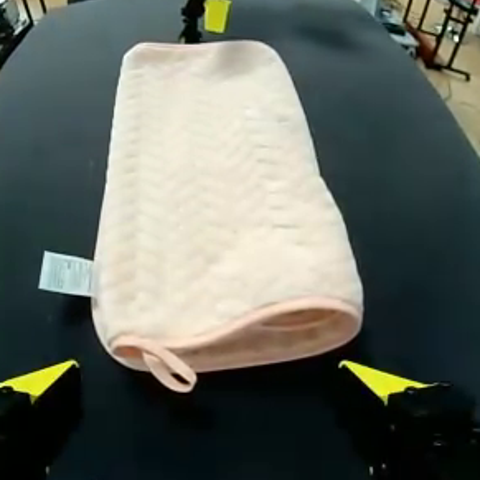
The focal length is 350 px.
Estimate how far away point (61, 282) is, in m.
0.238
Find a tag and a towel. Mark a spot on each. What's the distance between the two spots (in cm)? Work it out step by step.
Tag: at (65, 274), depth ≈ 24.1 cm
Towel: at (223, 190), depth ≈ 25.7 cm
Gap in the image plane ≈ 13.1 cm
Depth gap = 25.7 − 24.1 = 1.6 cm
Distance = √(gap in the image plane² + depth gap²) = √(13.1² + 1.6²) = 13.2 cm
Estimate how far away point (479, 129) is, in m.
1.368
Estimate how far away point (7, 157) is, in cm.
34.1
